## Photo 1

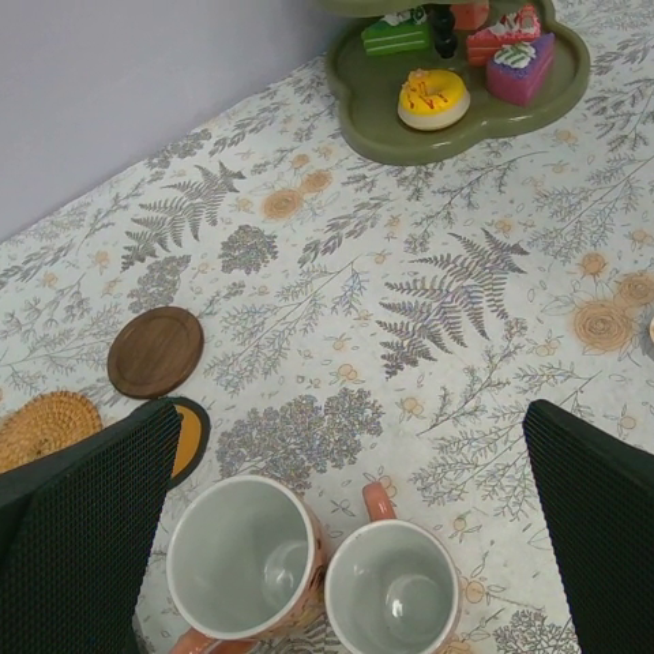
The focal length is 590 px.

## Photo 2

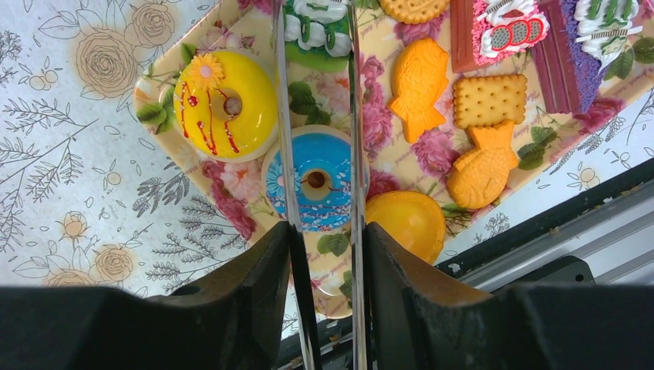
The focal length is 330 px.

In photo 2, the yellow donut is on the left.
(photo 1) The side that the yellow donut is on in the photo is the right.
